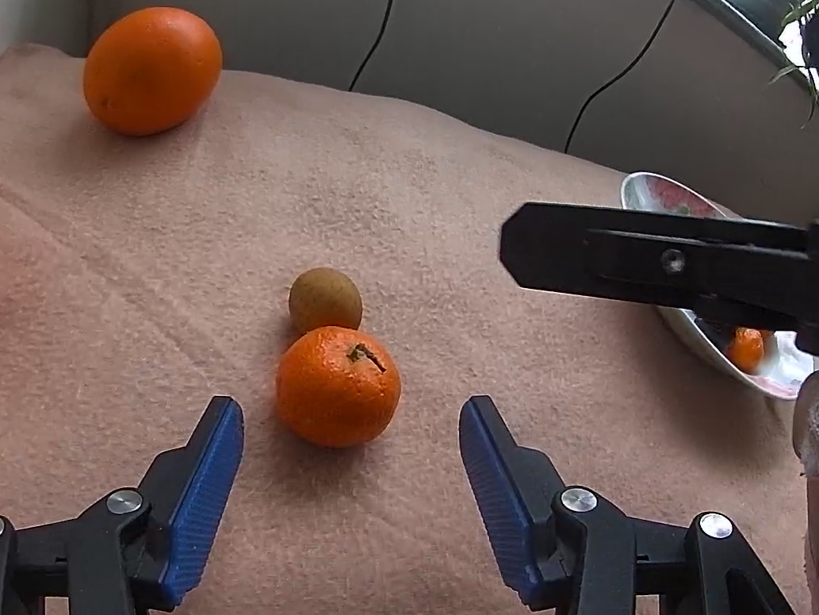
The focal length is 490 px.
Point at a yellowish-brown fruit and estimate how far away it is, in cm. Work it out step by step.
Pixel: (323, 295)
Edges: (287, 303), (360, 296)
Size in the image = √((360 - 287)² + (303 - 296)²) = 73 px
True size ≈ 2.5 cm
Depth = focal length × true size / size in the image = 490 × 2.5 / 73 = 16.8 cm
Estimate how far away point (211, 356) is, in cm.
15.1
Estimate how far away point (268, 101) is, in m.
0.264
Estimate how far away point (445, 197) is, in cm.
24.5
